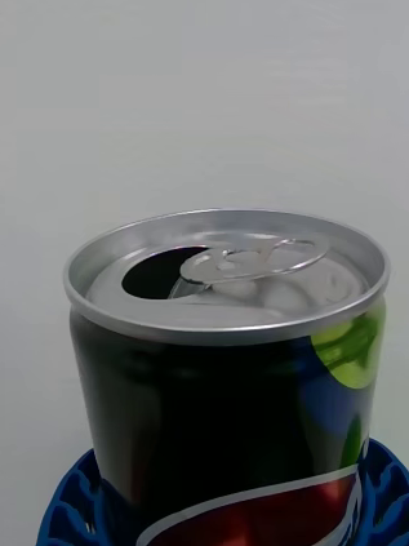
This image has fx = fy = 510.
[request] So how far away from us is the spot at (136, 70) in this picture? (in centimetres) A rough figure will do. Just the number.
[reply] 20
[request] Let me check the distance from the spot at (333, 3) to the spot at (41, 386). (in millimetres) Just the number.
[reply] 200
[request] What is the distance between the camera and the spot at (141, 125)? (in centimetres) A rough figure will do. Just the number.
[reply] 20
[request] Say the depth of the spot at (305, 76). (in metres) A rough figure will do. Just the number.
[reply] 0.21
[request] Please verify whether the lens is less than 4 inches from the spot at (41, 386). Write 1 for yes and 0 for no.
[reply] 0
